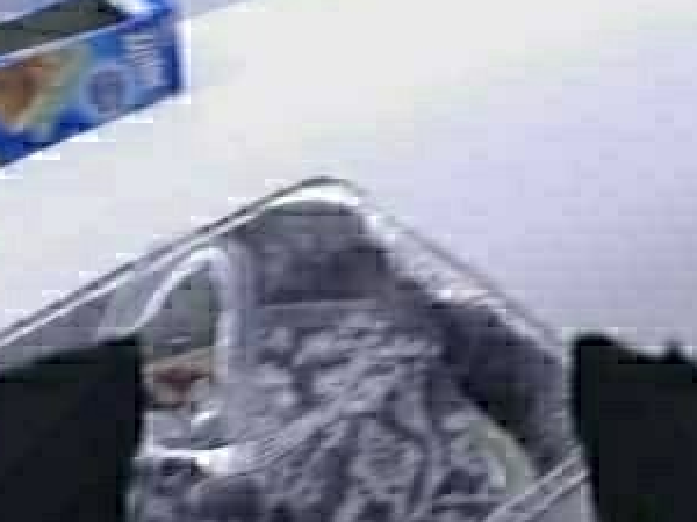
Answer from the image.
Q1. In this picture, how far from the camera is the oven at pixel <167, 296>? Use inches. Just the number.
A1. Not in the image.

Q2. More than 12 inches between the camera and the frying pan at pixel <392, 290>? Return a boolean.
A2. Frying pan not found.

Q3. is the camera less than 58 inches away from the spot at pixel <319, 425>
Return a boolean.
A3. True

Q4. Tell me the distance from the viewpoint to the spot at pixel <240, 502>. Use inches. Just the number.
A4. 25.1

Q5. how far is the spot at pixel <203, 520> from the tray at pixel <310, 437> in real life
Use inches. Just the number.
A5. 2.3

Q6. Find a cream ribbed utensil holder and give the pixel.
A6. Not found.

